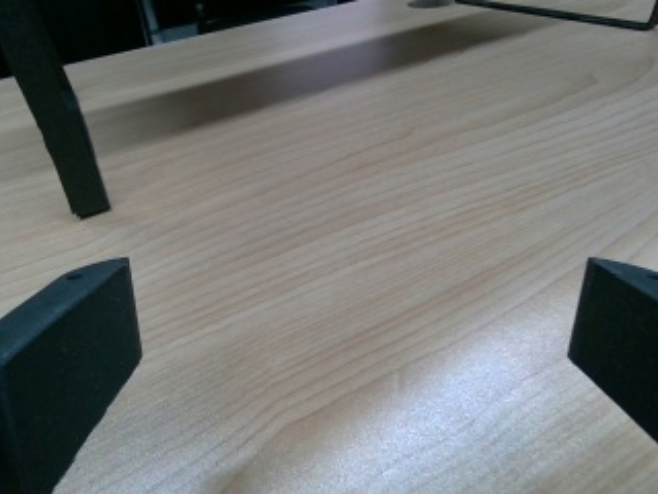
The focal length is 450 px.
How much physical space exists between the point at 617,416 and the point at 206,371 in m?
0.148

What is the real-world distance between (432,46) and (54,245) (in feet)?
1.359

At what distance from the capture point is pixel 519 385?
0.541ft

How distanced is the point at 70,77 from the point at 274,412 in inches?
20.20

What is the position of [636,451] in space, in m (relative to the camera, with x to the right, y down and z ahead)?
(0.097, 0.065, 0.144)

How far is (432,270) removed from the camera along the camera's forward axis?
215 millimetres

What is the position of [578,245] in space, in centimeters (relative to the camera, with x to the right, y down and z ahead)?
(12.1, 0.0, 22.2)

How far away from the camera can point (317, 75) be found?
43.8 cm

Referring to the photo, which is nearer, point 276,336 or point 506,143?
point 276,336

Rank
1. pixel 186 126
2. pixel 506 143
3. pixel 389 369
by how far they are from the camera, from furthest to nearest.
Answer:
pixel 186 126 → pixel 506 143 → pixel 389 369

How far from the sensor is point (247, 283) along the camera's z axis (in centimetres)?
21.6

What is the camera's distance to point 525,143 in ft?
0.998

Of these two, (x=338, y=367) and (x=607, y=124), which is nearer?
(x=338, y=367)

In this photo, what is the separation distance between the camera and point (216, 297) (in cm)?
21.0

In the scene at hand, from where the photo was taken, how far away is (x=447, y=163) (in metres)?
0.290

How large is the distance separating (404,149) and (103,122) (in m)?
0.269

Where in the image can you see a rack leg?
(58, 114)

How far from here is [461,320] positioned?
190 mm
